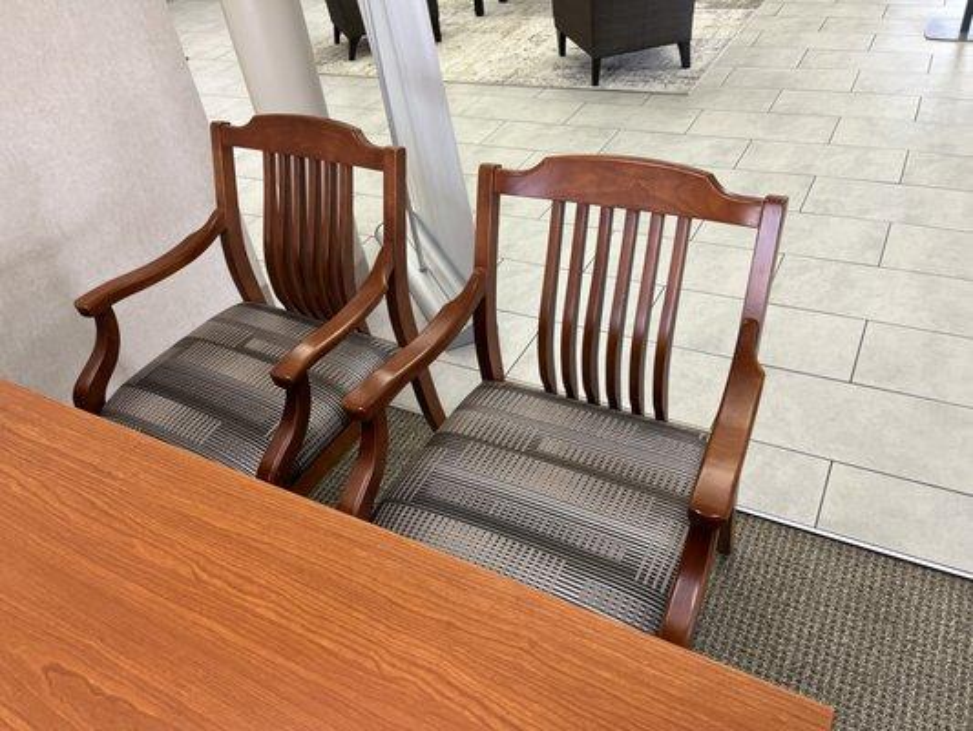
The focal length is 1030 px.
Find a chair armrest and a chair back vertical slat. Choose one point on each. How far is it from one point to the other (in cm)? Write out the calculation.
Chair armrest: at (731, 432), depth: about 151.1 cm
Chair back vertical slat: at (669, 318), depth: about 176.3 cm
Difference in the image plane: about 18.3 cm
Depth difference = 176.3 - 151.1 = 25.2 cm
Distance = sqrt(difference in the image plane^2 + depth difference^2) = sqrt(18.3^2 + 25.2^2) = 31.1 cm
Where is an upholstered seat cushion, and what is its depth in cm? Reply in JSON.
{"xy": [554, 499], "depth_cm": 169.7}
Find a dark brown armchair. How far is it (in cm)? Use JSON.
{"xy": [575, 430], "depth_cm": 183.6}
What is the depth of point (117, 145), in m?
2.422
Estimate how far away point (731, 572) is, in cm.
211.6
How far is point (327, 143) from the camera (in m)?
2.036
